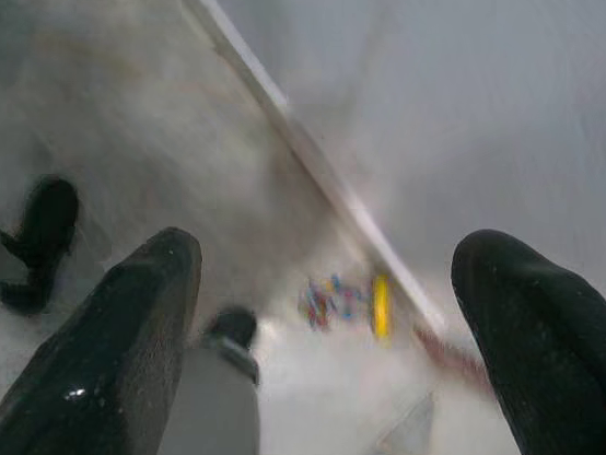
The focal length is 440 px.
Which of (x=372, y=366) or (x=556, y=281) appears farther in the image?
(x=372, y=366)

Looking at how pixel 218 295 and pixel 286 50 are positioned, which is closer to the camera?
pixel 286 50

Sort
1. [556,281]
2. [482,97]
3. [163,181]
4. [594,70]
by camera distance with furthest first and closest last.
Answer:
1. [163,181]
2. [482,97]
3. [594,70]
4. [556,281]

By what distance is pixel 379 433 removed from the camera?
64.6cm

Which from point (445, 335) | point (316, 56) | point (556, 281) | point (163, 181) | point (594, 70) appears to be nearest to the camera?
point (556, 281)

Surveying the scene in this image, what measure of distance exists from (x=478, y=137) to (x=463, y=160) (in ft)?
0.097

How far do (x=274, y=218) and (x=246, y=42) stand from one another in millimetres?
240

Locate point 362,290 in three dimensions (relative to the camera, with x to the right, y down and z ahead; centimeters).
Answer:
(8.5, 9.0, 64.2)

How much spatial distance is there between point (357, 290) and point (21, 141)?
52.3cm

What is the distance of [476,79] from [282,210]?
0.444m

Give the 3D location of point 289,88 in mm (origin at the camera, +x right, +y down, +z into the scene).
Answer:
(-16, -156, 495)

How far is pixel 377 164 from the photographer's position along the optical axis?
0.408 meters

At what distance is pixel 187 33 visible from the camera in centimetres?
64.7

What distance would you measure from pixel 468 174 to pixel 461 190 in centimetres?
2.4

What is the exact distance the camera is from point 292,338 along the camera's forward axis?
0.640 metres

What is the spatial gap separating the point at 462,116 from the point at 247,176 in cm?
43.1

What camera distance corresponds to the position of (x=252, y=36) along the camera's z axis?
1.631ft

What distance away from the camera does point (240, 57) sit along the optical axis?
567 millimetres

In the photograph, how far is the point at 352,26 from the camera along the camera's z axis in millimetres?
288

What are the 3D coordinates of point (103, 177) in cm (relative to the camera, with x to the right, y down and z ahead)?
(-28.8, -7.2, 62.8)

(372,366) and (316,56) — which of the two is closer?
(316,56)

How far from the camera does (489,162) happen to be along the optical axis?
0.252m

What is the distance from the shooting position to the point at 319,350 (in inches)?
25.28
